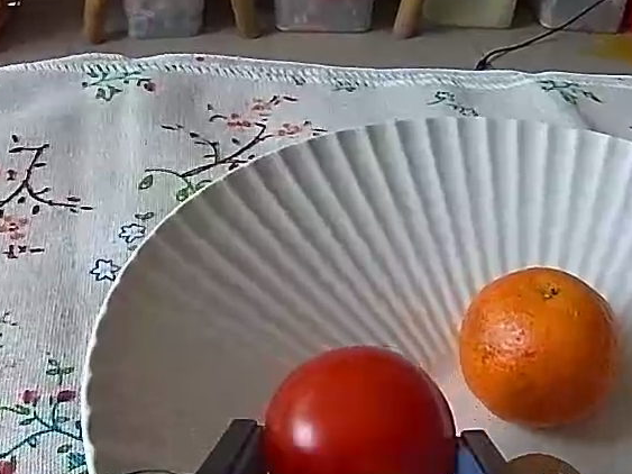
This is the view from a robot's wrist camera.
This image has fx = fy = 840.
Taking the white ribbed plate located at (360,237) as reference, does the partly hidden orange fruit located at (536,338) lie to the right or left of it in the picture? right
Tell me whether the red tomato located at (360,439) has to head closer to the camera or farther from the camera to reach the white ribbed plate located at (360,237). farther
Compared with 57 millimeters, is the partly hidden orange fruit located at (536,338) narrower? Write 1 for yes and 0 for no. 1
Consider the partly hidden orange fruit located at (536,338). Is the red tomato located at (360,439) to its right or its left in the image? left
